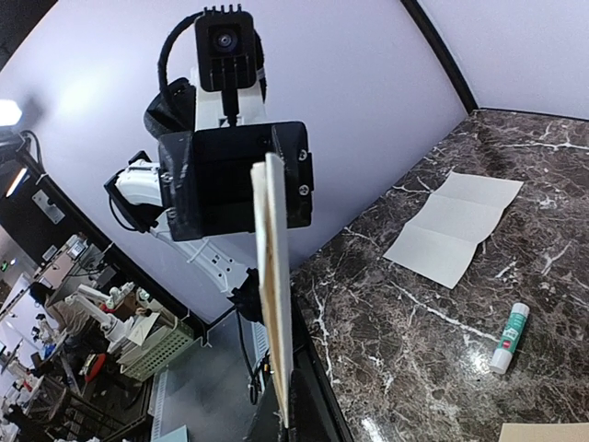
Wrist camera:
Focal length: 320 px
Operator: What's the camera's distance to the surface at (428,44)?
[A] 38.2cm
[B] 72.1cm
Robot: B
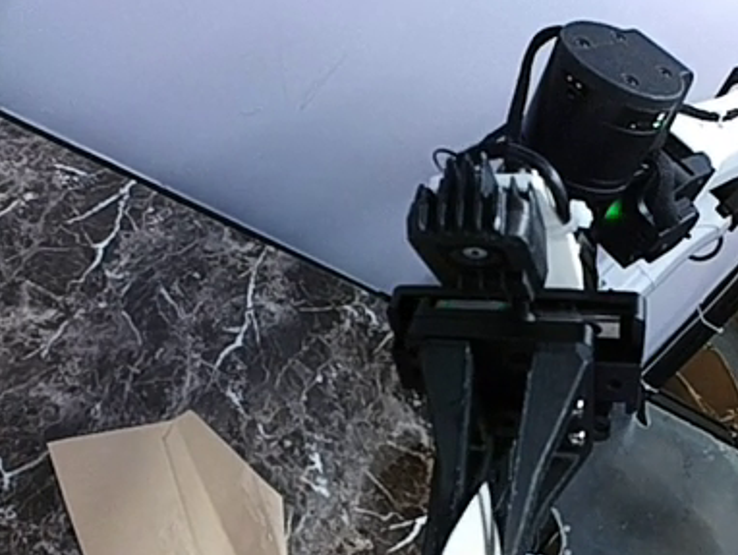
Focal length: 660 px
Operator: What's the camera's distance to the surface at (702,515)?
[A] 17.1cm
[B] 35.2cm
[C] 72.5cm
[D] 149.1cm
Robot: C
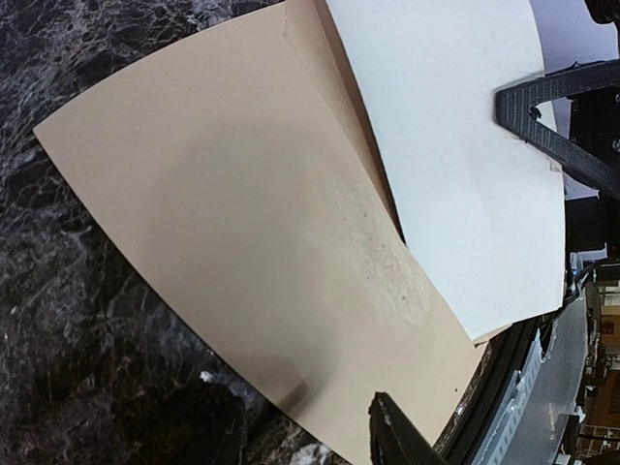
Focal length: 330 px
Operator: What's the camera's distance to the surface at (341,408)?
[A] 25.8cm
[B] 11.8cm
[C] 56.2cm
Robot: B
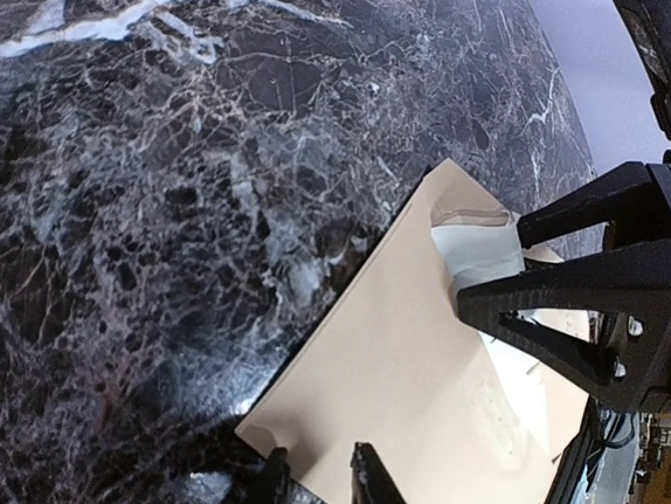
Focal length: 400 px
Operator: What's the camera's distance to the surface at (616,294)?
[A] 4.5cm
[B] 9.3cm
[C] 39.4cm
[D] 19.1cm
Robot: B
